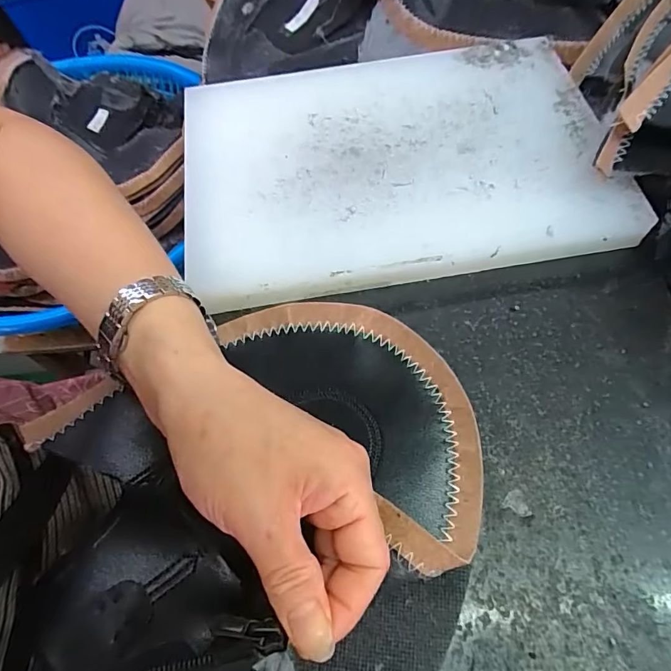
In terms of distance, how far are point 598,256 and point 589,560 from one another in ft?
0.638

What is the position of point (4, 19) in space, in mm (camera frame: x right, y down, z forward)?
(-1075, -1025, 1430)

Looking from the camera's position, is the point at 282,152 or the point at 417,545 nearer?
the point at 417,545

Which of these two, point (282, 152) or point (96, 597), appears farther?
point (282, 152)

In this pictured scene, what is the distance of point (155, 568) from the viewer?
0.203 meters

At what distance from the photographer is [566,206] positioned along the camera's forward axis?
0.278 meters

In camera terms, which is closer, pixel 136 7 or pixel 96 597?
pixel 96 597

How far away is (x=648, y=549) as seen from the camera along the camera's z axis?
21.2cm

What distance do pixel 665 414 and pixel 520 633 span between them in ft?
0.469

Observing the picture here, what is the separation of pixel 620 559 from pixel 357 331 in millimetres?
176

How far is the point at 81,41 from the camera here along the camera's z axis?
129.7 cm

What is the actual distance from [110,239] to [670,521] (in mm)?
315

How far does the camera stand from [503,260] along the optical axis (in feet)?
0.929

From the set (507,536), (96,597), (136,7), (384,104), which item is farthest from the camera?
(136,7)

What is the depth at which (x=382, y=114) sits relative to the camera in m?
0.326

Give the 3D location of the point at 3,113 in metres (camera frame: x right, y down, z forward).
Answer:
(-0.187, -0.125, 0.248)

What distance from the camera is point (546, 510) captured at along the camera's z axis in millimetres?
224

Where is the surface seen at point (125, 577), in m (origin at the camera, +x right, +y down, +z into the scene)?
(-0.097, 0.112, 0.200)

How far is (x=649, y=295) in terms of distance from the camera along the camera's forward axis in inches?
10.83

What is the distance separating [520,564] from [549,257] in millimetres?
190

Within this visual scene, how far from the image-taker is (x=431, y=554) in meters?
0.198

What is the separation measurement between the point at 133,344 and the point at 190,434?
0.056 m

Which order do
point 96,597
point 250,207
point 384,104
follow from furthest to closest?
point 384,104 → point 250,207 → point 96,597
